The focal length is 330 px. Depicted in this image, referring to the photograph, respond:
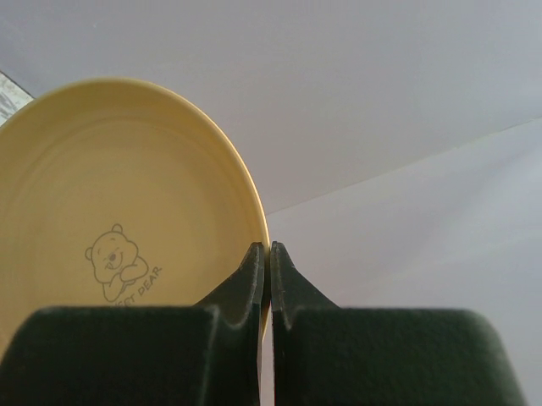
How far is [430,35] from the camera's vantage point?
0.52 meters

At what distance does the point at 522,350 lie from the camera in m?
0.54

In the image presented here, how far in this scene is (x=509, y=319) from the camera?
56.0 centimetres

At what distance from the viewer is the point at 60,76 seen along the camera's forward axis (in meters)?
0.47

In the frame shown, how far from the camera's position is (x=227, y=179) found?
169 millimetres

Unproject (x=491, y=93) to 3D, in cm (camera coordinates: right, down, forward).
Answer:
(42.6, -21.9, 63.6)

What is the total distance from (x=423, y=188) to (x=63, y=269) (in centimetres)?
71.7

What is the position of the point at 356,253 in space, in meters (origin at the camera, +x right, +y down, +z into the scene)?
(0.183, 0.101, 0.717)

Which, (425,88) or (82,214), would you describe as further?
(425,88)

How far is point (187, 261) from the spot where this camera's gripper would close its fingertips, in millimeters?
52

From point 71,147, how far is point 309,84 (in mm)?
442

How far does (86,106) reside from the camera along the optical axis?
18.2 cm

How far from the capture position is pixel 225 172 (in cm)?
16.8

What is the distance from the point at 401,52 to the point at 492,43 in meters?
0.16

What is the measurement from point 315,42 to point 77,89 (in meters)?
0.41

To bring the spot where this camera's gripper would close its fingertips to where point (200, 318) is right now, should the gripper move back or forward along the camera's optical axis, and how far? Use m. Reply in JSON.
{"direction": "back", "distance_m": 0.115}

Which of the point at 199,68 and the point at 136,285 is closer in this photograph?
the point at 136,285

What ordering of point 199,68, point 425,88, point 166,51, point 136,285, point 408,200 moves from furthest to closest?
point 408,200, point 425,88, point 199,68, point 166,51, point 136,285

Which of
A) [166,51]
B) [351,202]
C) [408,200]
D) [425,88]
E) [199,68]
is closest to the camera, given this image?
[166,51]

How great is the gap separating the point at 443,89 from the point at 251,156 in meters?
0.38

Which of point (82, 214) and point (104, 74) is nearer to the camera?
point (82, 214)

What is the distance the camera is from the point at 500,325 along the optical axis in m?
0.56

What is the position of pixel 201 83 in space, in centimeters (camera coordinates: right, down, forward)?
(-10.8, -19.3, 51.8)

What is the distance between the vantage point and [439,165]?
74.5 cm

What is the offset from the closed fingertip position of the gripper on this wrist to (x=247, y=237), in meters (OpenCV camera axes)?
(-0.010, -0.004, 0.014)

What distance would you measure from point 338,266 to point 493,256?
291 mm

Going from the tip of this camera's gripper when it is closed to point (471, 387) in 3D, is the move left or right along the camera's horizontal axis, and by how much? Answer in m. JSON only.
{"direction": "right", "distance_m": 0.019}
